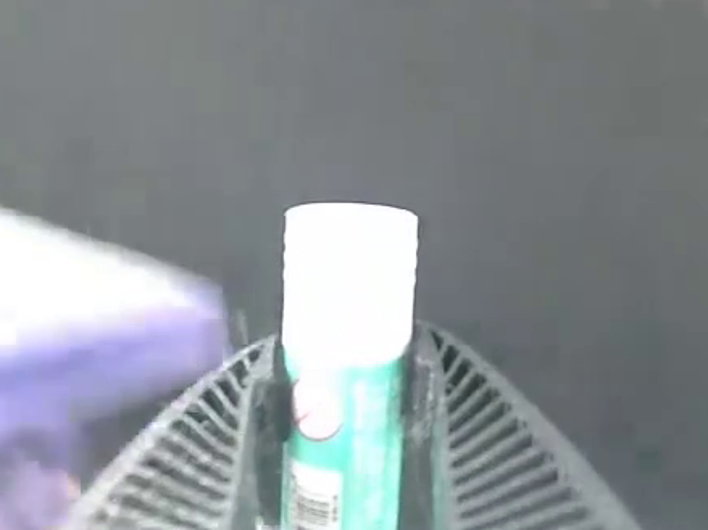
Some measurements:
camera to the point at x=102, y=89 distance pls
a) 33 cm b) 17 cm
a)
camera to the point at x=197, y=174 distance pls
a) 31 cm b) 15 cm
a)
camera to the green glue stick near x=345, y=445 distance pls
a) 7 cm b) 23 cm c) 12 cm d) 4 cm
c)
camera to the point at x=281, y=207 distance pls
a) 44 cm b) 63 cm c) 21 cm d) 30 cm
d)
